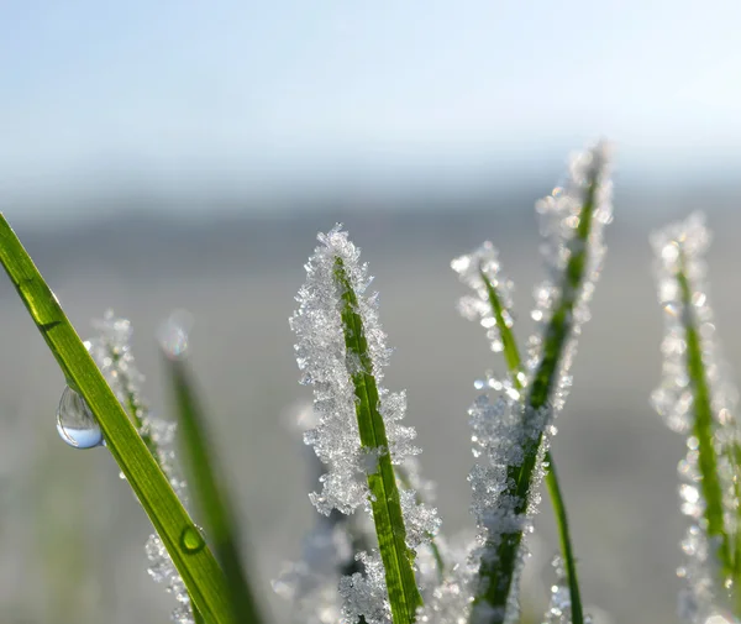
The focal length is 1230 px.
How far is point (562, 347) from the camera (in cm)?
6.1
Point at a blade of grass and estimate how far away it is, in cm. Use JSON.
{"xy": [534, 404], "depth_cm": 6.0}
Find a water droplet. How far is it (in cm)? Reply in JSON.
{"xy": [77, 421], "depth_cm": 7.1}
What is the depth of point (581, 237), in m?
0.063
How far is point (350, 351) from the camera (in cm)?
6.3
